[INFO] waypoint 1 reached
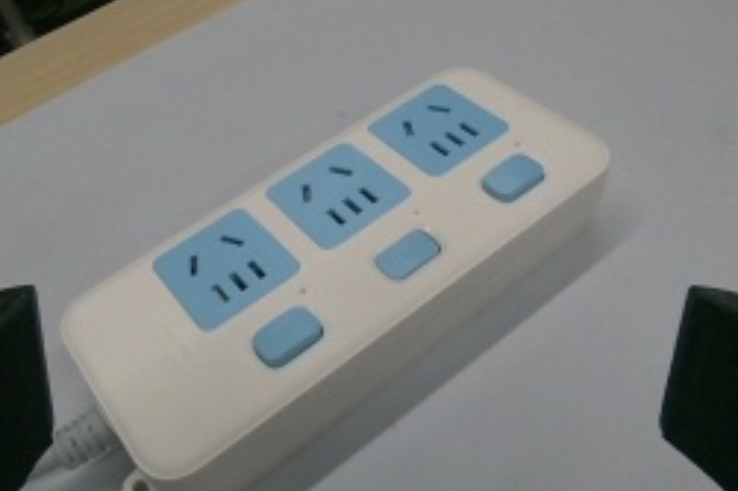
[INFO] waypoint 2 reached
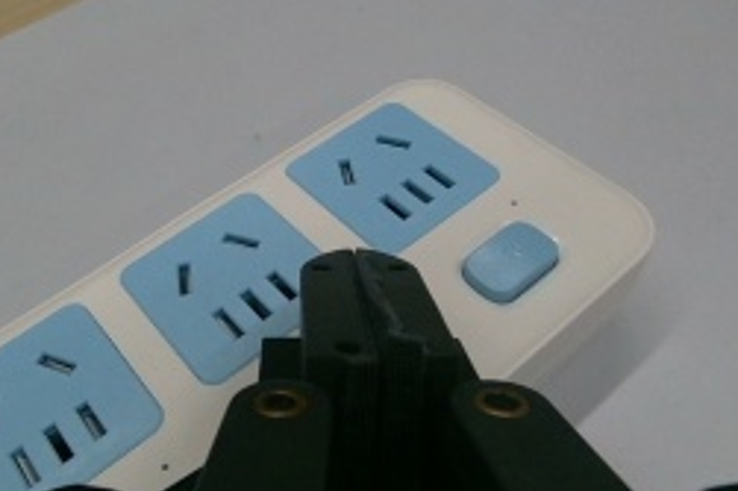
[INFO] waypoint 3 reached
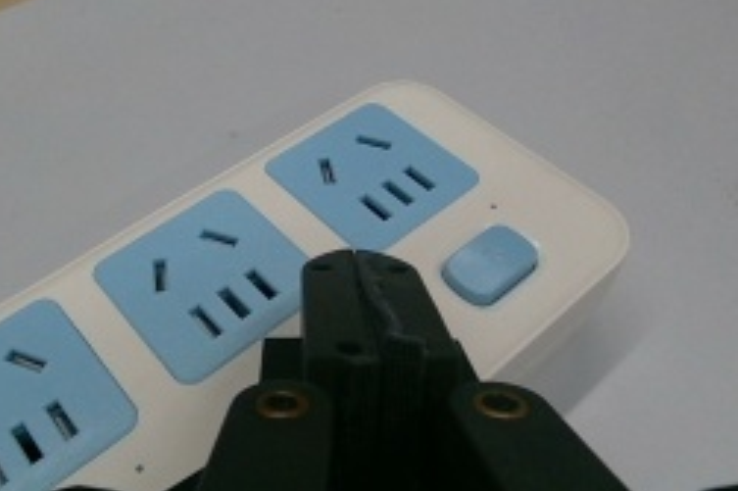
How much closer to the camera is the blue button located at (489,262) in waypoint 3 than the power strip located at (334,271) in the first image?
6.1 cm
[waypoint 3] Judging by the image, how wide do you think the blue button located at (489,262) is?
1.2 cm
